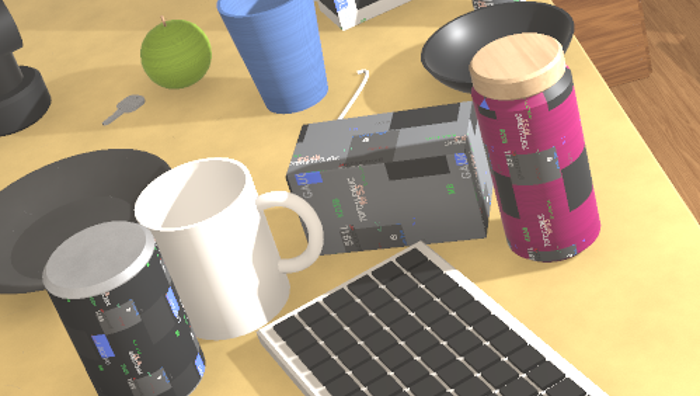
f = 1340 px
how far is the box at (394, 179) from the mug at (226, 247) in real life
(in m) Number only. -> 0.124
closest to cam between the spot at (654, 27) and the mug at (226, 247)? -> mug at (226, 247)
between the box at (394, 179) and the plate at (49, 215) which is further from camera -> plate
